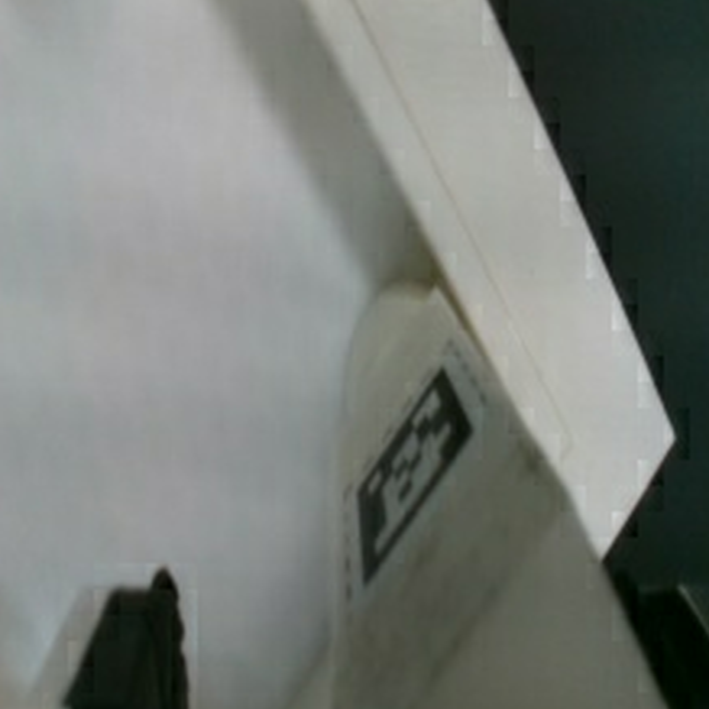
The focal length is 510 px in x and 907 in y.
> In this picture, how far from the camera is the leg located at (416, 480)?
approximately 3.5 inches
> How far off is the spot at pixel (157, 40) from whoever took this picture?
approximately 5.0 inches
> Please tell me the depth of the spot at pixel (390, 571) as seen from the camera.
approximately 3.2 inches
